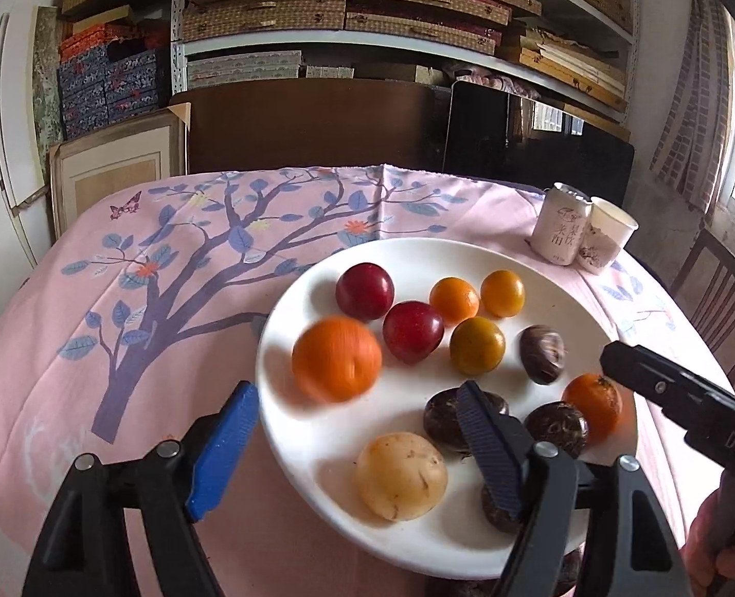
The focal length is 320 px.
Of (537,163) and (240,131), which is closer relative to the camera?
(240,131)

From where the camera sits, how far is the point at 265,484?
13.7 cm

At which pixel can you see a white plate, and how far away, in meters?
(304, 454), 0.129 meters

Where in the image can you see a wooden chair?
(720, 295)

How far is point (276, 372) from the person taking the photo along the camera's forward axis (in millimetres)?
159

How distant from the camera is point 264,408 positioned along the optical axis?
0.445ft

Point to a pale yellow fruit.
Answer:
(400, 476)

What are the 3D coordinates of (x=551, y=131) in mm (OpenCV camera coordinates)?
(679, -611, 899)

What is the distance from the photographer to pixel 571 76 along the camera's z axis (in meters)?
0.81

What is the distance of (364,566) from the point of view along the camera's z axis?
110 millimetres

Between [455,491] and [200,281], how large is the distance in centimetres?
25.0

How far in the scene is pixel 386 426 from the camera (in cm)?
16.8

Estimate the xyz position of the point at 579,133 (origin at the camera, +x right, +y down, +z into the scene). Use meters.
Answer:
(0.828, -0.643, 0.901)

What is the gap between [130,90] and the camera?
28.29 inches

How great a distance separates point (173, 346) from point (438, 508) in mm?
200

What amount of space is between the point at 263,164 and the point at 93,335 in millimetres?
900

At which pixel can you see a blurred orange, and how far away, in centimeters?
(338, 360), 15.1 centimeters

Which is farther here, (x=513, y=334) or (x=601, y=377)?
(x=513, y=334)

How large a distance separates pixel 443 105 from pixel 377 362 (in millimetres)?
1043

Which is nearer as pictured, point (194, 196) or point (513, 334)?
point (513, 334)

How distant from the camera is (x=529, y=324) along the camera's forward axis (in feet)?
0.79
